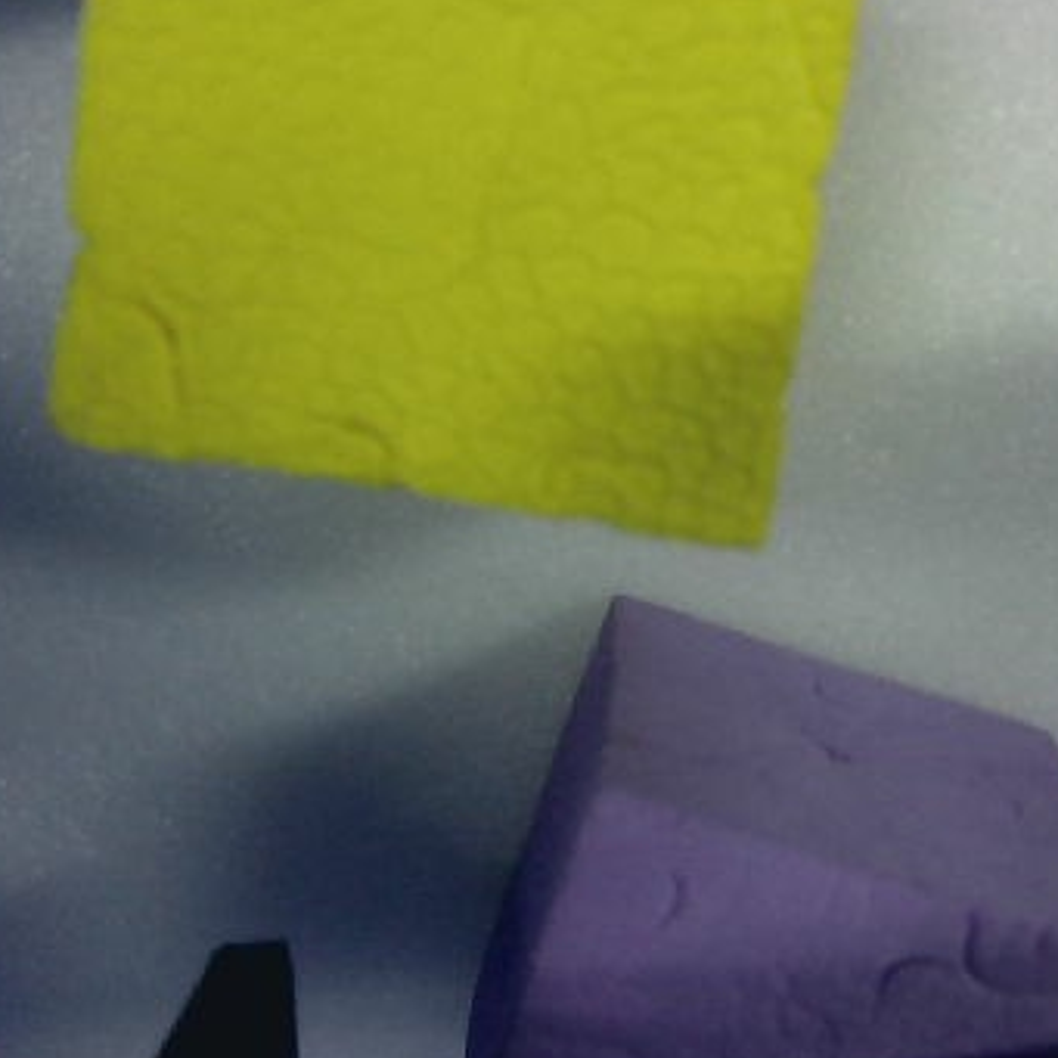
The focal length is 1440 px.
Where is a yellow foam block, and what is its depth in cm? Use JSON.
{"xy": [466, 20], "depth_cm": 11.2}
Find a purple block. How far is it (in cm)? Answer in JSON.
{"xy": [826, 941], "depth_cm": 12.6}
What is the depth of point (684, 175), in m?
0.11
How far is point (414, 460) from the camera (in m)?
0.12
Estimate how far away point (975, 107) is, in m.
0.17
